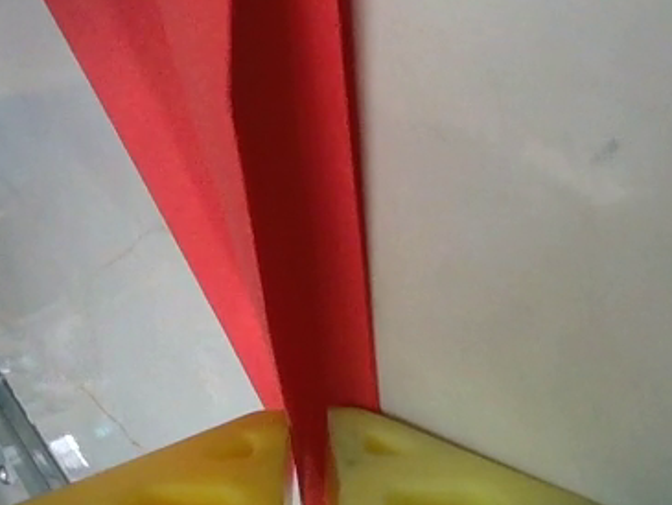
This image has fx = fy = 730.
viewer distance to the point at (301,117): 7.8 centimeters
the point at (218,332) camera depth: 12.2 centimeters
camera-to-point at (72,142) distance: 14.8 centimeters
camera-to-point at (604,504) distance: 7.0 centimeters
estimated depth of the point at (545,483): 7.4 centimeters
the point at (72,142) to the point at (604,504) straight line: 12.1 centimeters
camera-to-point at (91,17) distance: 11.5 centimeters
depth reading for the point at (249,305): 10.4 centimeters
